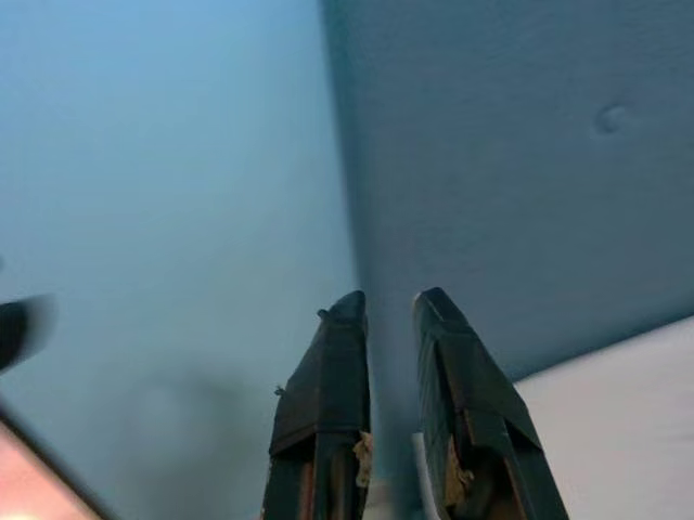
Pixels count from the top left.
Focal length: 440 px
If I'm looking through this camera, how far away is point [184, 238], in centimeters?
It's about 42.8 centimeters away.
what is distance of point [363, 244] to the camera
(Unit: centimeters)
Somewhere near 37.2 centimeters.
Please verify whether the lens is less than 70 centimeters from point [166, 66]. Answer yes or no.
Yes
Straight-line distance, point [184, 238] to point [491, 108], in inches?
11.8 inches or so.
